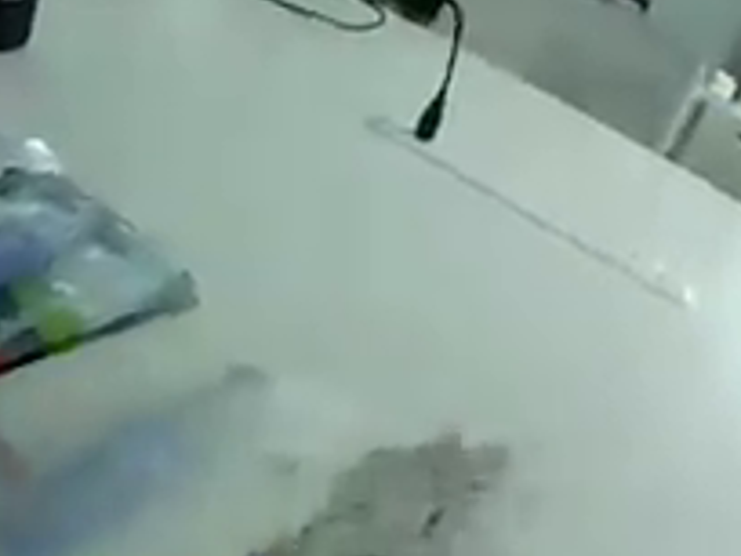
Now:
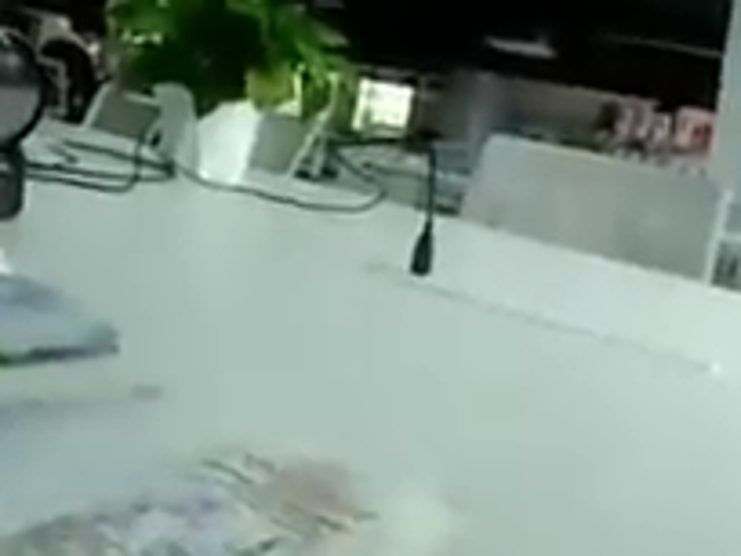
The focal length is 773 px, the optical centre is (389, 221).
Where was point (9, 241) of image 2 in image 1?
[20, 80]
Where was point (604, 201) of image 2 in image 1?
[580, 47]
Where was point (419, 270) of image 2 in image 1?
[424, 136]
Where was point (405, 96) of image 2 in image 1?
out of view
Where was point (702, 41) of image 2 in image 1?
out of view
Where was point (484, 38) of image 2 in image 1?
out of view
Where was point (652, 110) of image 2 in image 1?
out of view
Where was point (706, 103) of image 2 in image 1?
out of view
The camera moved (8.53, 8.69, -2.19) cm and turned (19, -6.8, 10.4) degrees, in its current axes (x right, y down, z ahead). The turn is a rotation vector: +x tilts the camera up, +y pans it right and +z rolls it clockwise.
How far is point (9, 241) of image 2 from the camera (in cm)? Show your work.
In image 1: (20, 80)
Lens distortion: too large to triangulate
Estimated depth ≈ 46.1 cm
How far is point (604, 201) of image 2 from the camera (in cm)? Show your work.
In image 1: (580, 47)
Lens distortion: too large to triangulate
Estimated depth ≈ 123.4 cm
